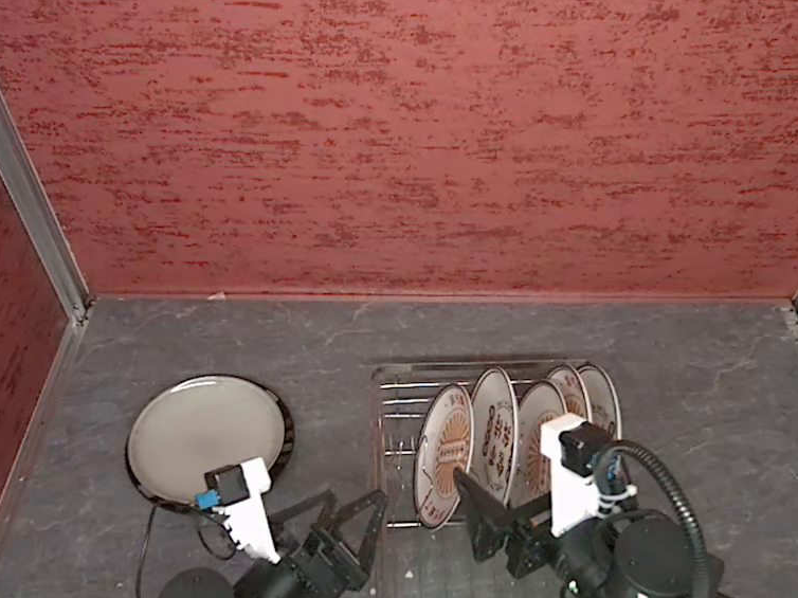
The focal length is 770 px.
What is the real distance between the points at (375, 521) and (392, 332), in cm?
56.1
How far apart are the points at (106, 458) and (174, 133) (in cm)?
45.4
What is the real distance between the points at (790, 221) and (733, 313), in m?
0.164
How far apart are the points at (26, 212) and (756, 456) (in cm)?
109.8
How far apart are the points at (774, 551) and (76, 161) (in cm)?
107.5
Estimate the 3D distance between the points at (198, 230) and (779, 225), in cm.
89.4
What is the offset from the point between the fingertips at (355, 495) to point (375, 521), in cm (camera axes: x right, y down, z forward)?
2.2, 1.4, -5.3
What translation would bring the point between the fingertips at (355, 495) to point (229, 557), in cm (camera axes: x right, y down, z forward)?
-10.4, 4.2, -7.3
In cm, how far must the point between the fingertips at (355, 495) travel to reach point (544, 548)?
20.0
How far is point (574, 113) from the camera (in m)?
1.024
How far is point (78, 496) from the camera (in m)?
1.017
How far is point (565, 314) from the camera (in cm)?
124.2
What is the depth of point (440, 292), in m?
1.292
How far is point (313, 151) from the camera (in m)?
1.066
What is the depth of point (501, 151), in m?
1.066
